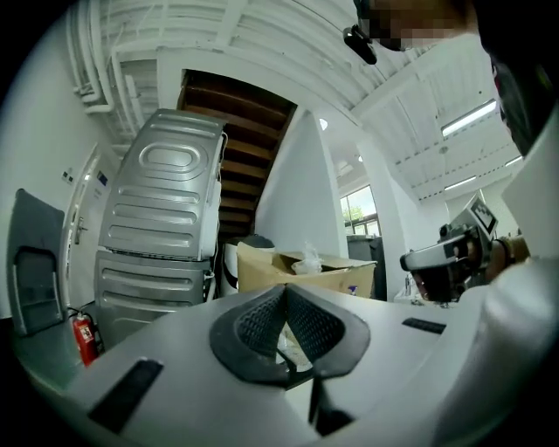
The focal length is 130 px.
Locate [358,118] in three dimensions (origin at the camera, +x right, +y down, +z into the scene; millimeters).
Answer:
(998, -1336, 1282)

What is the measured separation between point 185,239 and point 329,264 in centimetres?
64.1

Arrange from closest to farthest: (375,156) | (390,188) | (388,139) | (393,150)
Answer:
(390,188)
(375,156)
(388,139)
(393,150)

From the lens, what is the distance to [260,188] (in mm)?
1937

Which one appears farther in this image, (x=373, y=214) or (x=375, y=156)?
(x=373, y=214)

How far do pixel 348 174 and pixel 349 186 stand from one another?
841 mm

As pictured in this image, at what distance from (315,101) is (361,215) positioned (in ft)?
15.100

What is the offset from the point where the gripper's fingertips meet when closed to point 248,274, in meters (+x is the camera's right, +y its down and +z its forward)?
(-0.149, 0.178, 0.440)

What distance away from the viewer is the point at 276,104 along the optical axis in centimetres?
126.7

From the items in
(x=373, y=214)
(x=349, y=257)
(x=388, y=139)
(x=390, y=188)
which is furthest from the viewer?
(x=373, y=214)

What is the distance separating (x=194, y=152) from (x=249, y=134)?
1.086 metres

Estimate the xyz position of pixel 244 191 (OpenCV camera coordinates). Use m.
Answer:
(-0.535, -0.451, 1.870)

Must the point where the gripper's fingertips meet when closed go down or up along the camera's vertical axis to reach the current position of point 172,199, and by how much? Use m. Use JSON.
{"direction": "up", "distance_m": 0.154}

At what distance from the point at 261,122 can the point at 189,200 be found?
143.7 centimetres

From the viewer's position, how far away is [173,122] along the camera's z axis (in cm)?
52.2

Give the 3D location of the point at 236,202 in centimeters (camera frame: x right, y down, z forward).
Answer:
(-69.8, -31.8, 200.4)

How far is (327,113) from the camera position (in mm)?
1218

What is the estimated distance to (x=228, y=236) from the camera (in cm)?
224.9

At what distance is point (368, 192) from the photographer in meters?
4.676

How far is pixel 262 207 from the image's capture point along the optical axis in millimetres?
2215

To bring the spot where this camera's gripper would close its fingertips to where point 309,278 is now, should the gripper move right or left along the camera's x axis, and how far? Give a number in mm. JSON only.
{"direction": "right", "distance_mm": 83}

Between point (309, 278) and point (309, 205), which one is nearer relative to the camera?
point (309, 278)

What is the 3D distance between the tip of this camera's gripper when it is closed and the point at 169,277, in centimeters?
56.7

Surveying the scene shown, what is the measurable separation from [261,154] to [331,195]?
1134mm

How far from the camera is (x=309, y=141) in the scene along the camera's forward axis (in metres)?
1.243

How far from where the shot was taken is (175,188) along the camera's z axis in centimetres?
49.4

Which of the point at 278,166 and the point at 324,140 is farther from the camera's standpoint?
the point at 278,166
